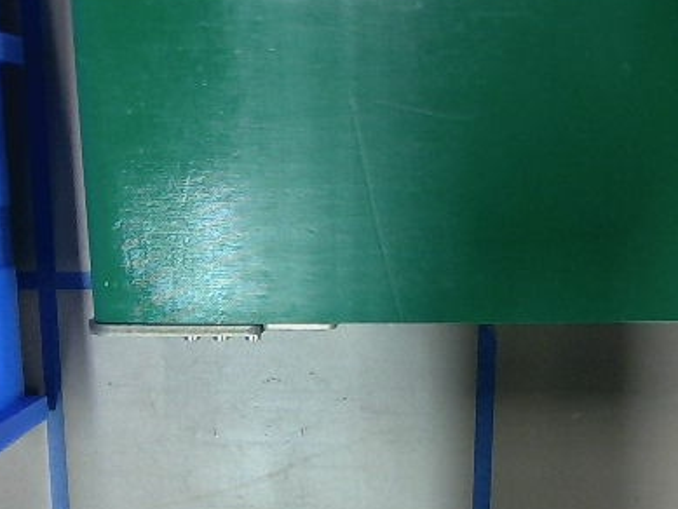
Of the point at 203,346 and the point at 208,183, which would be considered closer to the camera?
the point at 208,183

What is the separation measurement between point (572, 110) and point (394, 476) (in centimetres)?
22.5

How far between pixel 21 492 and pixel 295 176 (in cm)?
25.7

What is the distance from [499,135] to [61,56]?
0.771 feet

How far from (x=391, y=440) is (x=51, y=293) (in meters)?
0.202

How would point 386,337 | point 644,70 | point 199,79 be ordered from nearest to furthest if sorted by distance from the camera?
1. point 644,70
2. point 199,79
3. point 386,337

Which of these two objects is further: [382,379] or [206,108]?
[382,379]

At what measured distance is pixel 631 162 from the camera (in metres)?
0.346

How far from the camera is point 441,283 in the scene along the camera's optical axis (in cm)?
36.1

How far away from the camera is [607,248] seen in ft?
1.153

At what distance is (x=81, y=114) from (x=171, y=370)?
152 mm

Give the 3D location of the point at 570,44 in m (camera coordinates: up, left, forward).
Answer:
(0.090, -0.100, 0.343)

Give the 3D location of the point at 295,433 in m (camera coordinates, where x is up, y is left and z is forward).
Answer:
(-0.100, 0.024, 0.452)

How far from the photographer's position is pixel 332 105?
14.14 inches

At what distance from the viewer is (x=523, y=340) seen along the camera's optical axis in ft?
1.415

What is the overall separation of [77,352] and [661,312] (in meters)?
0.309

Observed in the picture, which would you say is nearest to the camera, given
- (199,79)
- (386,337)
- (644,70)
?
(644,70)

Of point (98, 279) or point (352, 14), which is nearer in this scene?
point (352, 14)

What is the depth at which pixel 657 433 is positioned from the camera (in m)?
0.430

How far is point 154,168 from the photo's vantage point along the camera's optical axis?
37.1cm

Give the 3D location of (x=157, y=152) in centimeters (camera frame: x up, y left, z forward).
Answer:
(4.5, 7.9, 37.0)

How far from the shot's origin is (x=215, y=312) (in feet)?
1.230

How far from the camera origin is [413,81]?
0.354m
